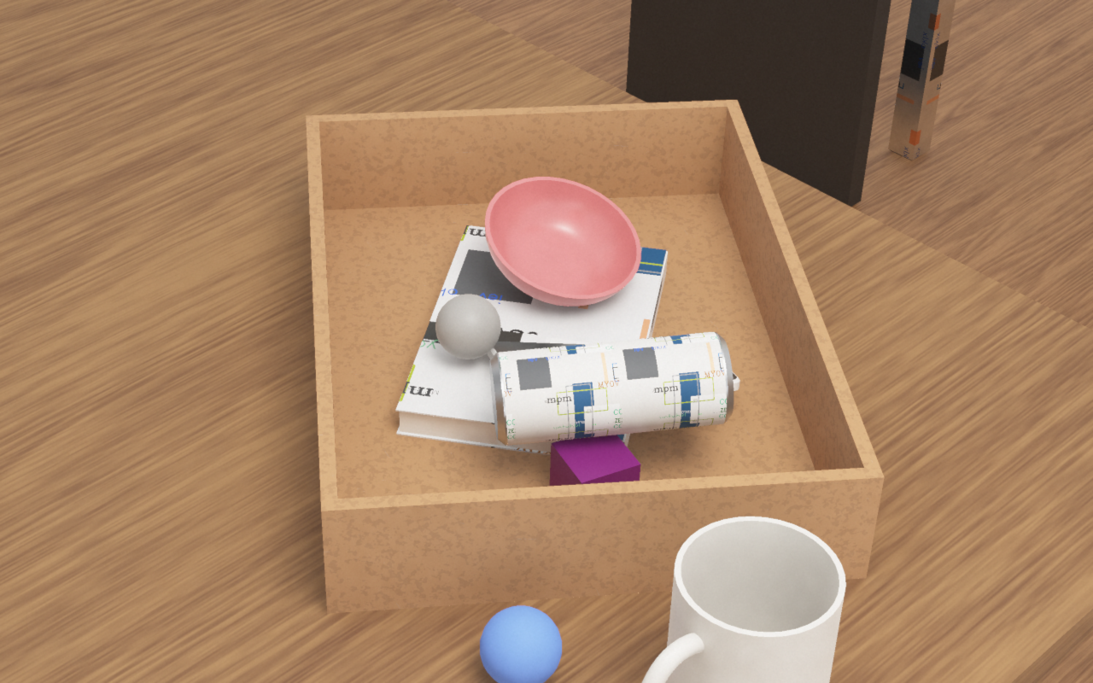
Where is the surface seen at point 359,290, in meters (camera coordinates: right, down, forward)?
(-0.124, -0.034, 1.271)

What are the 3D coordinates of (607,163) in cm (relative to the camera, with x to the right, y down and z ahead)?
(4.3, -12.5, 135.0)

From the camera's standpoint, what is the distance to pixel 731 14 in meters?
2.583

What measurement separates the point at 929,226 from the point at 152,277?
4.920 ft

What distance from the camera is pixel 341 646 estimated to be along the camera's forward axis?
1.020m

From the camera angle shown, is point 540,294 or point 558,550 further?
point 540,294

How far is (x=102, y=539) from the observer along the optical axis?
3.542ft

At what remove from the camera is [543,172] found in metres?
1.348

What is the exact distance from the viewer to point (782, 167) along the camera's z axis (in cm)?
263.6

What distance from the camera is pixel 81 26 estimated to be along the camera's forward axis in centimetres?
155.5

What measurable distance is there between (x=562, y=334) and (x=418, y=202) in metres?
0.199

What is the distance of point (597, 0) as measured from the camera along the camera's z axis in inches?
120.13

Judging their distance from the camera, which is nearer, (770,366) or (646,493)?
(646,493)

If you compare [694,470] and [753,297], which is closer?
[694,470]

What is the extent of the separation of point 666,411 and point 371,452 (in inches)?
7.32

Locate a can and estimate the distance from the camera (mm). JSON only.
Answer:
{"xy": [611, 388], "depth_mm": 1066}

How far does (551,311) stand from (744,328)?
12.9 cm

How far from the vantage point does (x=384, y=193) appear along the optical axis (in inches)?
52.89

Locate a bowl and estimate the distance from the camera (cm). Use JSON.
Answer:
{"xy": [561, 241], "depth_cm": 126.4}
